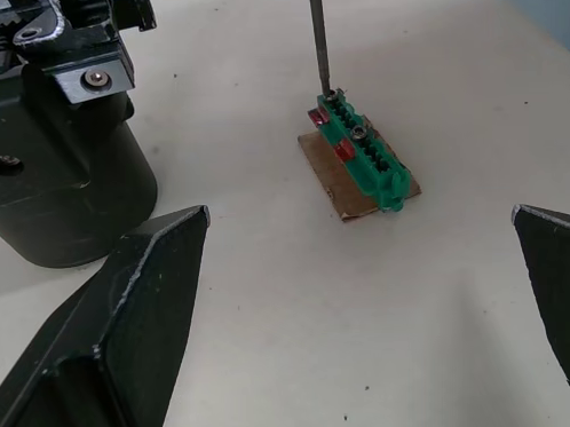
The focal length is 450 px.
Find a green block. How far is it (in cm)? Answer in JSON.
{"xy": [381, 179], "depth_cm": 13.2}
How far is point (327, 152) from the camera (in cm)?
15.7
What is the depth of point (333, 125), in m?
0.151
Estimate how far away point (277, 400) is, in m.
0.109
